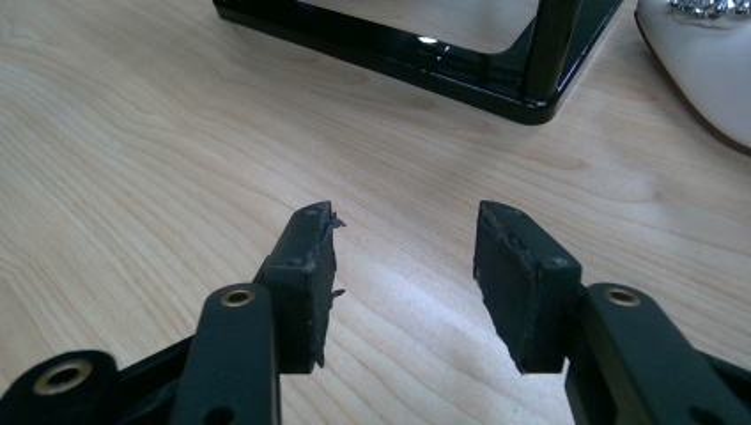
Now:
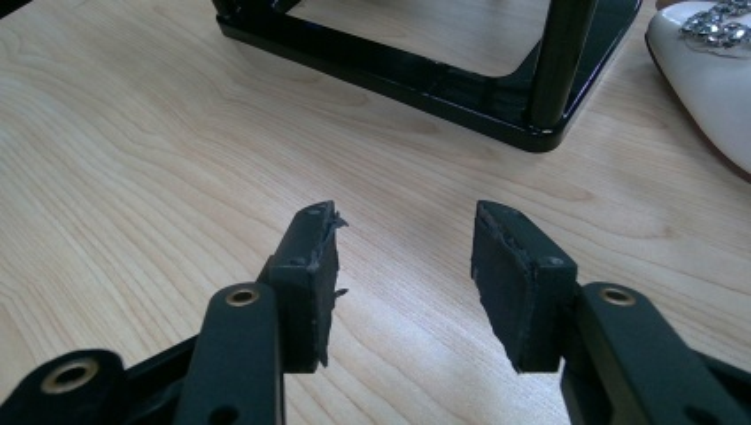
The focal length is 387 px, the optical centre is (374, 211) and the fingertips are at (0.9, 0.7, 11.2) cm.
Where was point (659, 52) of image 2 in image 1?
[648, 28]
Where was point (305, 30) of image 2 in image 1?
[302, 12]
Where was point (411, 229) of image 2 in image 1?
[411, 198]
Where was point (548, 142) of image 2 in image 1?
[543, 114]
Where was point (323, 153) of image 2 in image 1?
[323, 128]
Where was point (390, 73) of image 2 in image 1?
[388, 51]
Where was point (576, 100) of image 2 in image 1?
[569, 74]
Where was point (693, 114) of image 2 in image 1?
[681, 87]
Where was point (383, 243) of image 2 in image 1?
[384, 212]
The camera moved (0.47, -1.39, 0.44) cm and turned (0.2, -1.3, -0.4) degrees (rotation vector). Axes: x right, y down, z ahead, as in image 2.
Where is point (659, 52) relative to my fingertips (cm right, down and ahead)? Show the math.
In image 1: (648, 28)
Lens distortion: small
Corrected for the turn = (648, 28) rotated by (-0.2, 1.3, 0.4) degrees = (662, 29)
Shift in y = 29 - 52 = -23 px
Pixels from centre = 29 - 211 = -182 px
Depth = (focal length * move down - pixels from centre * move ahead) / shift = (387 * (-1.39) - (-182) * 0.44) / (-23) = (-537.93 - (-80.08)) / (-23) = -457.85 / (-23) = 19.9 cm
Right of the camera ≈ 14.9 cm
Down from the camera ≈ -8.3 cm
Offset = (right, down, depth) - fingertips = (14.9, -8.3, 19.9) - (0.9, 0.7, 11.2) = (14.0, -9.0, 8.7) cm
Between the fingers? no
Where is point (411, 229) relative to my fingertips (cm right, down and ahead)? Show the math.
In image 1: (411, 198)
Lens distortion: small
Corrected for the turn = (411, 198) rotated by (-0.2, 1.3, 0.4) degrees = (420, 200)
Shift in y = 200 - 229 = -29 px
Pixels from centre = 200 - 211 = -11 px
Depth = (focal length * move down - pixels from centre * move ahead) / shift = (387 * (-1.39) - (-11) * 0.44) / (-29) = (-537.93 - (-4.84)) / (-29) = -533.09 / (-29) = 18.4 cm
Right of the camera = (x - centre x) * depth / focal length = (411 - 374) * 18.4 / 387 = 1.8 cm
Down from the camera = (y - centre y) * depth / focal length = (229 - 211) * 18.4 / 387 = 0.9 cm
Offset = (right, down, depth) - fingertips = (1.8, 0.9, 18.4) - (0.9, 0.7, 11.2) = (0.9, 0.2, 7.2) cm
Between the fingers? no
